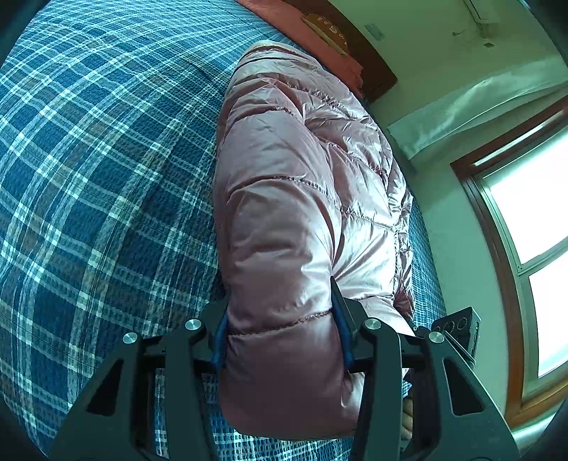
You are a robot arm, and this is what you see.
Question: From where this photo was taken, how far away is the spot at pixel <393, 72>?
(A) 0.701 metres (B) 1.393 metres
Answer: B

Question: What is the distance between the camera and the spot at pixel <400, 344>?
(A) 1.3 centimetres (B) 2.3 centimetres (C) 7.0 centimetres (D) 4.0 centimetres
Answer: C

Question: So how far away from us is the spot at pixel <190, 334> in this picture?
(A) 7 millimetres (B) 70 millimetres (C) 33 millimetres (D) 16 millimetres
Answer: B

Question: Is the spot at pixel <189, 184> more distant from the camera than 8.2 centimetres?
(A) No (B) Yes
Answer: B

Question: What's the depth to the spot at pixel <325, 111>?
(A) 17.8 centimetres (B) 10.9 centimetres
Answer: A

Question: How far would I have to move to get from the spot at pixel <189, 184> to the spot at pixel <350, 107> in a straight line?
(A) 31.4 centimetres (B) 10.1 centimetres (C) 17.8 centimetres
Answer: C

